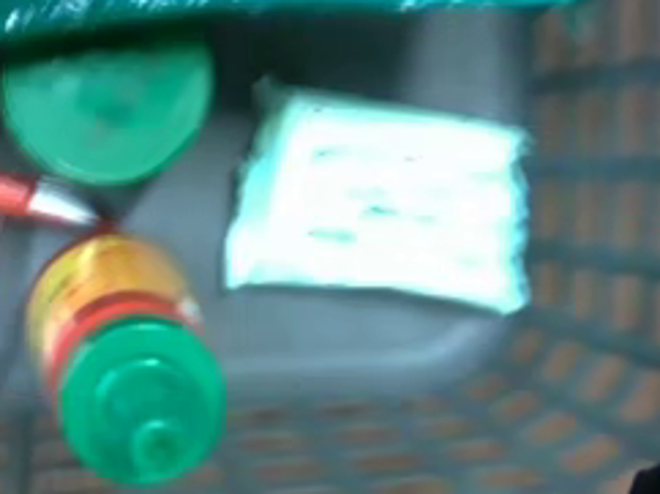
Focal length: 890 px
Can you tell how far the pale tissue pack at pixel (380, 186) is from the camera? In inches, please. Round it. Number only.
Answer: 14
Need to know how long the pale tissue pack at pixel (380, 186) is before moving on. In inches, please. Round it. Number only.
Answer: 5
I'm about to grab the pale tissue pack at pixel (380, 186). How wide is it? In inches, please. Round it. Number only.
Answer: 3
